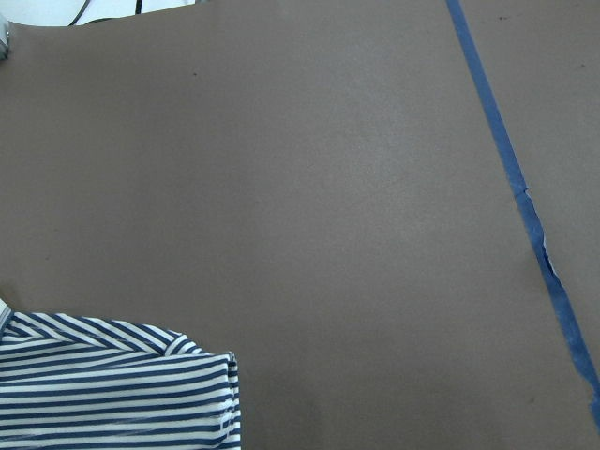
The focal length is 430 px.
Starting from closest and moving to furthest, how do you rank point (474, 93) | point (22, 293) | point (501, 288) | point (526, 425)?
point (526, 425) → point (501, 288) → point (22, 293) → point (474, 93)

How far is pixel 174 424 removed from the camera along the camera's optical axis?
0.797 feet

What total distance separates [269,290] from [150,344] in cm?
7.9

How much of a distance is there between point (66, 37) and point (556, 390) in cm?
45.2

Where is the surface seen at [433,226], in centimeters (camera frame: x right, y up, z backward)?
(8.7, -0.2, -28.5)

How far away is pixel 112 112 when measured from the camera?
0.343 meters

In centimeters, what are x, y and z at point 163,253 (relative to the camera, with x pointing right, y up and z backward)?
(-9.3, -2.0, -29.4)

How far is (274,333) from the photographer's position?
269 mm

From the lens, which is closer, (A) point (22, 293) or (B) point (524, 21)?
(A) point (22, 293)

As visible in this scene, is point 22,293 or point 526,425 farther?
point 22,293

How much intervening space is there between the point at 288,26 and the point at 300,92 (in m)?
0.068

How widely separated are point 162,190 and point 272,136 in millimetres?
89

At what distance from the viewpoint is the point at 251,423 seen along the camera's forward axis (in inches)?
9.88

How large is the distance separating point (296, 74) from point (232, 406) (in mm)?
243

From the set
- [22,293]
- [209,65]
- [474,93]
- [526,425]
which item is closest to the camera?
[526,425]

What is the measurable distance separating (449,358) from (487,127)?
0.163m

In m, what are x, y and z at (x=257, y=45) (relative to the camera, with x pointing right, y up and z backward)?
(-0.036, 0.146, -0.355)

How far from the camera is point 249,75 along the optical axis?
344mm

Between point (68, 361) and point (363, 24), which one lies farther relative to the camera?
point (363, 24)

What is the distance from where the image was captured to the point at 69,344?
27.2cm

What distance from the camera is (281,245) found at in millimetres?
289

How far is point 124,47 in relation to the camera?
1.204ft

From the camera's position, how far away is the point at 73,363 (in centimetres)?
26.8
